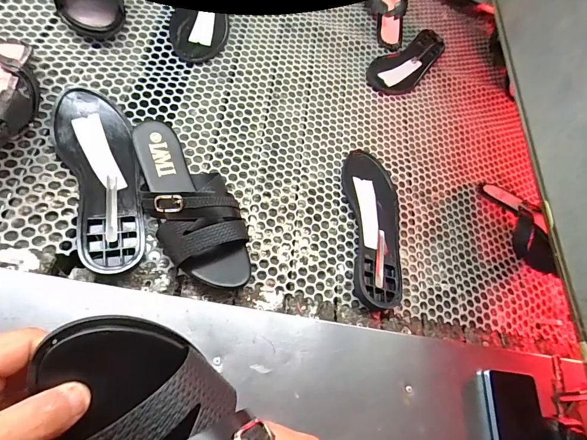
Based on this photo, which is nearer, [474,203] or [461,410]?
[461,410]

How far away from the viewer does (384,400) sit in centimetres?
39.8

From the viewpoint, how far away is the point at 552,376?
1.548 ft

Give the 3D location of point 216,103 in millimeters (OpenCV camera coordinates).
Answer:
(-114, -173, 514)

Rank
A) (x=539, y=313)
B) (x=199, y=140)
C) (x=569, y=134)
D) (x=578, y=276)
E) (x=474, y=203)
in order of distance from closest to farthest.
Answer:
(x=578, y=276)
(x=569, y=134)
(x=199, y=140)
(x=539, y=313)
(x=474, y=203)

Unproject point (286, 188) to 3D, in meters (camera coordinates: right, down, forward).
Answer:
(-0.010, -0.045, 0.493)

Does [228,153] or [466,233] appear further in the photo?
[466,233]

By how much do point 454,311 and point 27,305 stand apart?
0.512 metres

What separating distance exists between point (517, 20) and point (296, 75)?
332 mm

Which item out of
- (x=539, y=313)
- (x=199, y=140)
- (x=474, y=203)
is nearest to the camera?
(x=199, y=140)

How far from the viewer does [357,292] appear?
0.452 metres

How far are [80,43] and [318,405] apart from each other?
0.569 metres

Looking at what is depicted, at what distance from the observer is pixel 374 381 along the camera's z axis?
0.402 m

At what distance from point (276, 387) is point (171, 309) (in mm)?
138

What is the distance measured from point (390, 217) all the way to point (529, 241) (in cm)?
25.0

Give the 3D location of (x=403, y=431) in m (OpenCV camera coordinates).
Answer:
(0.123, 0.237, 0.390)

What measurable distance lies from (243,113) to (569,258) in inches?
17.62

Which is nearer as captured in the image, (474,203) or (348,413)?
(348,413)

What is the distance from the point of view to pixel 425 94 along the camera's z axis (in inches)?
26.78

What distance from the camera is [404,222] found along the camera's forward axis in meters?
0.537

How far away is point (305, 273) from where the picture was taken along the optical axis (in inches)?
17.79

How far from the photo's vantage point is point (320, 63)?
62.3 cm

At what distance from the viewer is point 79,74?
0.467 meters
